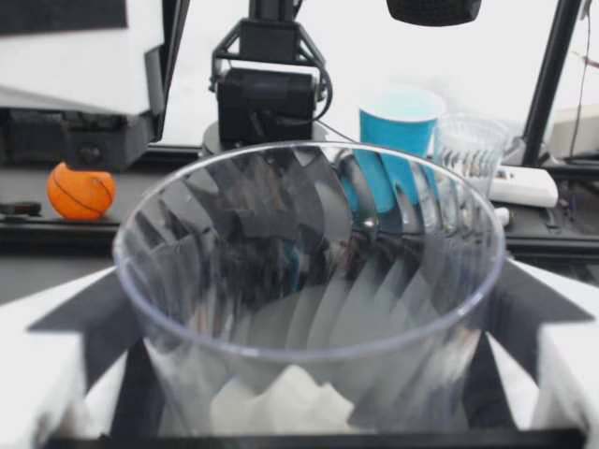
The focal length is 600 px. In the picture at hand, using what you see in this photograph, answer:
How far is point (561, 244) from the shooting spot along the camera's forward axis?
1.948ft

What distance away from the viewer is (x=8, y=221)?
0.563 meters

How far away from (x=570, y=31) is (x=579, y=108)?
0.516 ft

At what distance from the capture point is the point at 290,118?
52.3cm

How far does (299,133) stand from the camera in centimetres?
53.8

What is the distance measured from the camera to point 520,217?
66.5 cm

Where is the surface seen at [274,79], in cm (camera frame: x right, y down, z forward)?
(-3.7, -12.1, 51.2)

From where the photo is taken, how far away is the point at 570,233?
0.636m

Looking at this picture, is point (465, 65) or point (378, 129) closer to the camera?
point (378, 129)

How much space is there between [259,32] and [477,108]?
0.415 m

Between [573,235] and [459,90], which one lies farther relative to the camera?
[459,90]

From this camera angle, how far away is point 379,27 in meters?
0.792

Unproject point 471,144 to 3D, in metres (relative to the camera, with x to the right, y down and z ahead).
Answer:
(0.155, -0.078, 0.607)

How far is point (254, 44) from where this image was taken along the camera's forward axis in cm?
48.2

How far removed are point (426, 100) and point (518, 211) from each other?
166 mm

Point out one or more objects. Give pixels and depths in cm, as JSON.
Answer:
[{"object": "orange mini basketball", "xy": [81, 190], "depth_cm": 57.3}, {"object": "blue cup", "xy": [399, 130], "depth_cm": 59.4}]

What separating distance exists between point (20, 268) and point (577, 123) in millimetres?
661

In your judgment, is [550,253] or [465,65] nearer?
[550,253]
